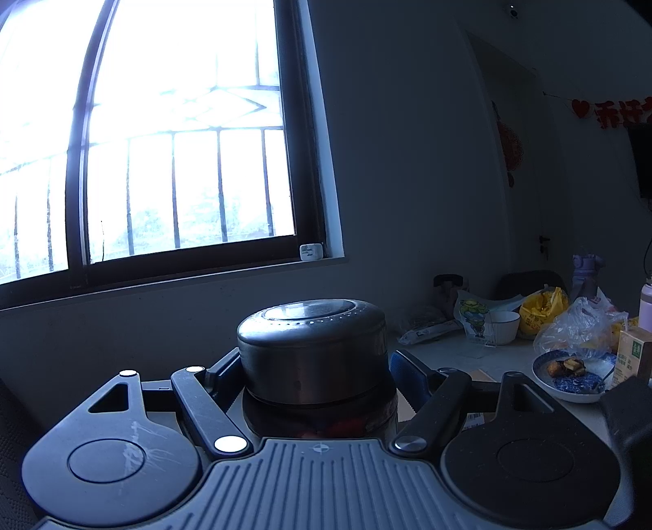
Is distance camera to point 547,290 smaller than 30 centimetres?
nope
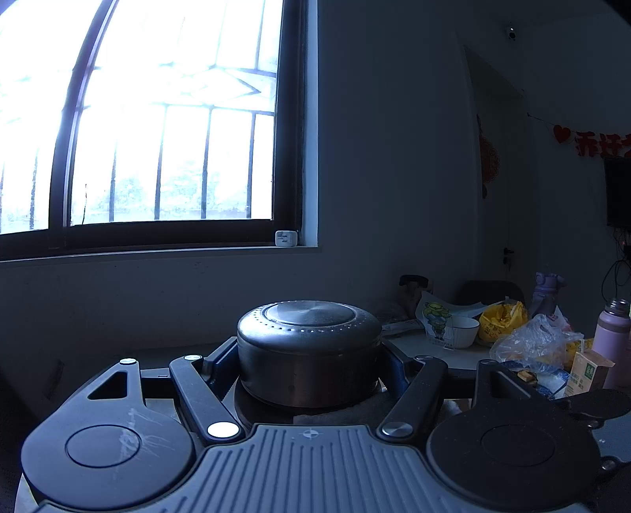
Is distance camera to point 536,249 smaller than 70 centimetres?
nope
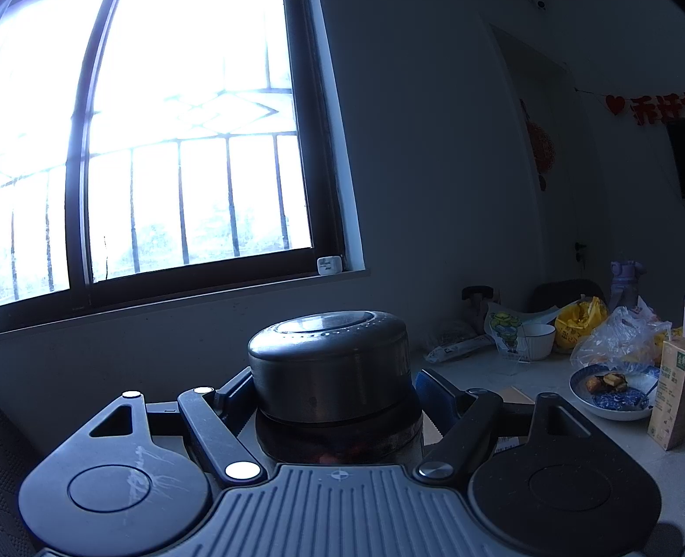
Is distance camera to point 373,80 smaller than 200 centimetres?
yep
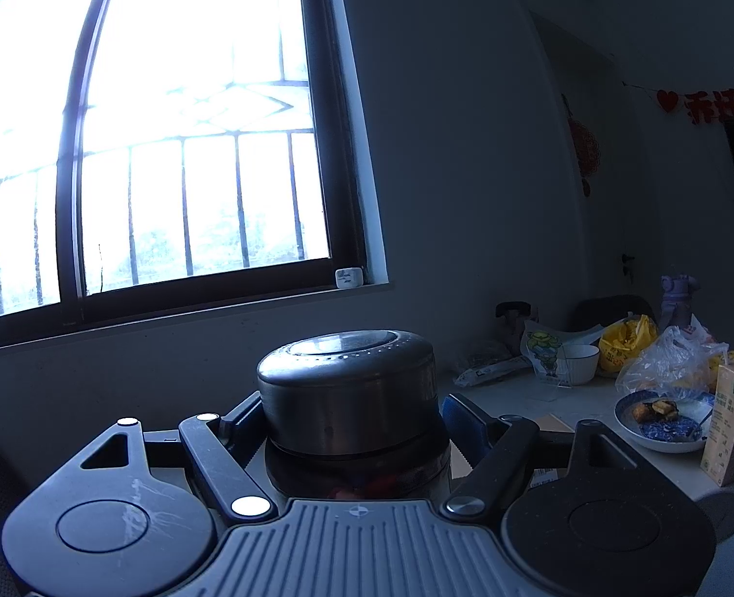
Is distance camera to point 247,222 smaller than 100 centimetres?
yep
